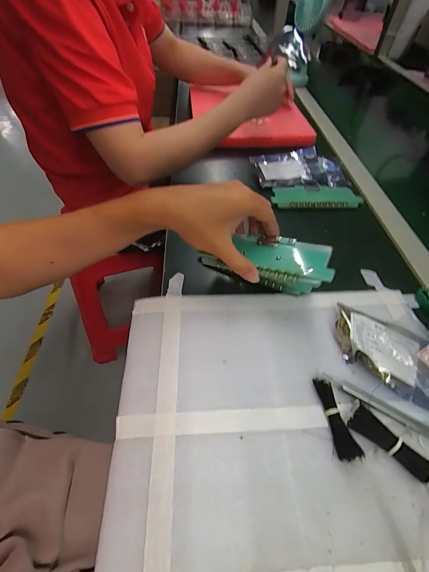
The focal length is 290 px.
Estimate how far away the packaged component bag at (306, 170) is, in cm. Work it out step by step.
Opposite edges: (250, 157), (350, 186)
Physical size ≈ 19.5 cm
Apparent size = √((350 - 250)² + (186 - 157)²) = 104 px
Distance from the camera = focal length · physical size / apparent size = 290 · 19.5 / 104 = 54.4 cm
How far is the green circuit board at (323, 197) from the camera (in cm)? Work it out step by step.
Opposite edges: (271, 198), (362, 198)
Physical size ≈ 16.0 cm
Apparent size = 362 - 271 = 91 px
Distance from the camera = focal length · physical size / apparent size = 290 · 16.0 / 91 = 51.0 cm
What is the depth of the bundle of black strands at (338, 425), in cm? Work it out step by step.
Opposite edges: (313, 378), (353, 460)
Physical size ≈ 8.4 cm
Apparent size = √((353 - 313)² + (460 - 378)²) = 91 px
Distance from the camera = focal length · physical size / apparent size = 290 · 8.4 / 91 = 26.8 cm
